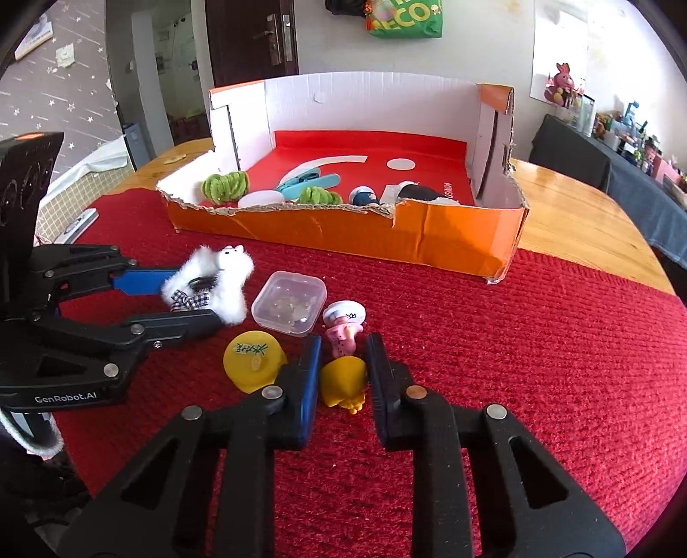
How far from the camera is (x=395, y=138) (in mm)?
291

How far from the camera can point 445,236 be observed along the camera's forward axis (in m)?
0.13

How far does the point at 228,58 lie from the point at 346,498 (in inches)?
67.88

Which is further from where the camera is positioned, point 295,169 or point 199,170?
point 295,169

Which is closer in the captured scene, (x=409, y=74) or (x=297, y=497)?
(x=297, y=497)

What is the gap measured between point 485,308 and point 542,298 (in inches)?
1.91

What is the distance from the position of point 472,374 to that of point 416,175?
211 mm

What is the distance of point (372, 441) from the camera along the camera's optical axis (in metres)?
0.09

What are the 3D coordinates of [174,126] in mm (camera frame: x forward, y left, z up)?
(3732, 3164, 2800)

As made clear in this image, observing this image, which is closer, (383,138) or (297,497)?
(297,497)

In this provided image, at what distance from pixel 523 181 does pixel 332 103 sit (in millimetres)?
269

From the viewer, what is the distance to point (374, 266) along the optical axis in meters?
0.17

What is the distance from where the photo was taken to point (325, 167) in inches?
11.07

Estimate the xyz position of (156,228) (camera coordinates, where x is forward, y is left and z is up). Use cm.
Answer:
(22.3, 19.1, 4.7)

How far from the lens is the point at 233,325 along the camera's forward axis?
0.453 ft

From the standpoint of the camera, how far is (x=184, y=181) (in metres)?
0.21

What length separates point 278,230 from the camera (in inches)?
6.41
